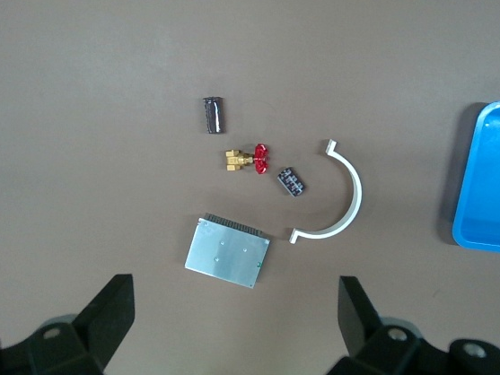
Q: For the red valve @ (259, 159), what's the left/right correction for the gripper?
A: right by 1.3 centimeters
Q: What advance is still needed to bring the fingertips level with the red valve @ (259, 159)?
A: roughly 42.5 centimeters
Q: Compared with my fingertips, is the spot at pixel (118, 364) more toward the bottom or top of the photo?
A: bottom
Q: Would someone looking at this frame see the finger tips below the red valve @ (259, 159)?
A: yes
